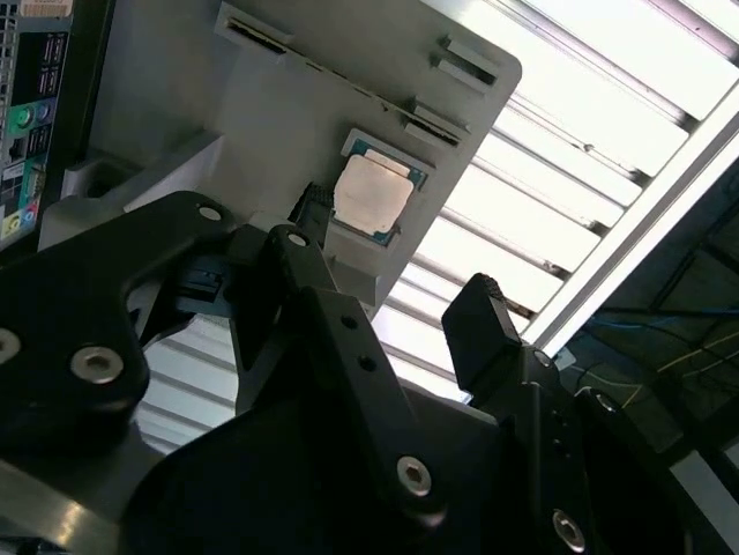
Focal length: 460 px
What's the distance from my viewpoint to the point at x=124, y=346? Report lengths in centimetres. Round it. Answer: 7 centimetres
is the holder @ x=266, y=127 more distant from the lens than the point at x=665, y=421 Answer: no
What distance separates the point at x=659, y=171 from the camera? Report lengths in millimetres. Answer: 289 millimetres
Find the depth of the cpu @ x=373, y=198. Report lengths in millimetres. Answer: 279 millimetres
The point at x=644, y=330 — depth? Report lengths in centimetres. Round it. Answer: 127 centimetres
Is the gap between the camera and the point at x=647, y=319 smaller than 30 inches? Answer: no
